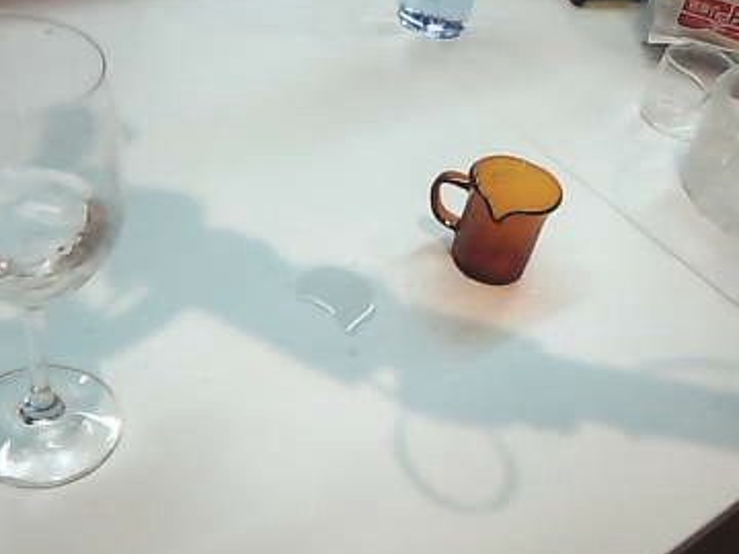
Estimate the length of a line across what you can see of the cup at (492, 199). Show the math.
Actual size ≈ 7.6 cm
Edges: (457, 263), (515, 159)
Apparent size = √((515 - 457)² + (263 - 159)²) = 119 px
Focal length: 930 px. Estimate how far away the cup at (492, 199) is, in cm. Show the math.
Distance = focal length · actual size / apparent size = 930 · 7.6 / 119 = 59.4 cm
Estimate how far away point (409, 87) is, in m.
0.745
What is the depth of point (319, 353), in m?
0.527
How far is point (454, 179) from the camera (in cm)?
59.0
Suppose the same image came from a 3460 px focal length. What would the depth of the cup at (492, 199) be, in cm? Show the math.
Distance = focal length · actual size / apparent size = 3460 · 7.6 / 119 = 221.0 cm
